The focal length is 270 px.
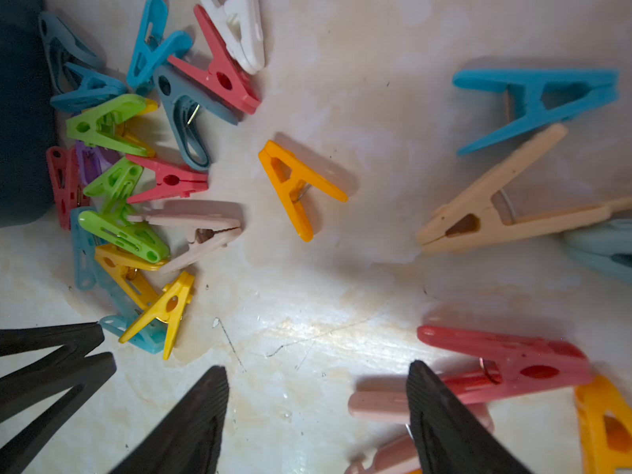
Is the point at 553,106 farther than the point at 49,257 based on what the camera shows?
No

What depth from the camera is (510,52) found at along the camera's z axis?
10.1cm

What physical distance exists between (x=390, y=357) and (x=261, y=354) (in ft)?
0.244

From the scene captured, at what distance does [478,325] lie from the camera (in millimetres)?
116

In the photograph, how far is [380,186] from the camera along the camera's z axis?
0.405 feet

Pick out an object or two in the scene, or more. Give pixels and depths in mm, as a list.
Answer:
- pink peg (379,404): 129 mm
- red peg (514,361): 102 mm
- orange peg (301,184): 132 mm

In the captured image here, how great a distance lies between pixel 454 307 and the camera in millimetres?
118

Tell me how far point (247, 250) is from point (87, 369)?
0.106 meters

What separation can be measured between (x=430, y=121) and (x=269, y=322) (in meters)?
0.127

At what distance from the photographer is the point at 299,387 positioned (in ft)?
0.499

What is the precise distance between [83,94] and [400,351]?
232 mm

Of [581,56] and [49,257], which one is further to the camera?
[49,257]

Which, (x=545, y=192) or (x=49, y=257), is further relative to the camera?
(x=49, y=257)

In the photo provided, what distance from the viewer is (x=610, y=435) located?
3.91 inches

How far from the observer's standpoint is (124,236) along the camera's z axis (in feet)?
0.537

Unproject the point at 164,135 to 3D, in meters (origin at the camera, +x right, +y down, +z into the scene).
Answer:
(-0.095, -0.059, 0.166)

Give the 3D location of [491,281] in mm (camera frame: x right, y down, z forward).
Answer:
(75, 17, 112)

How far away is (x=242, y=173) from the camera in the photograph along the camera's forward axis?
149mm
